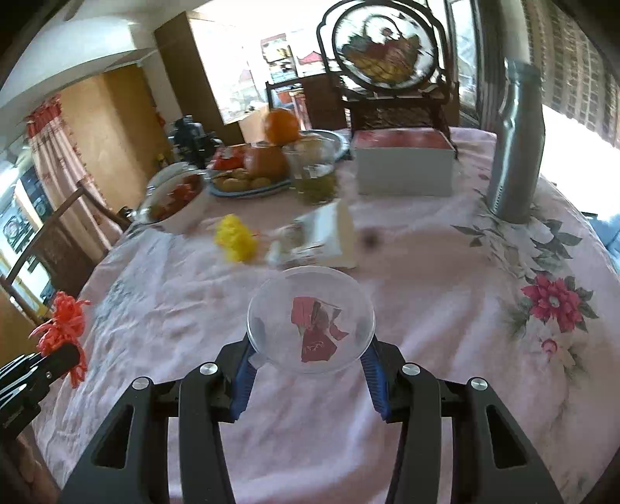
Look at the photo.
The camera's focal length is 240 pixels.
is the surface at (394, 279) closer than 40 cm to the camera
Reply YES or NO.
YES
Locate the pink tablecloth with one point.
(445, 310)
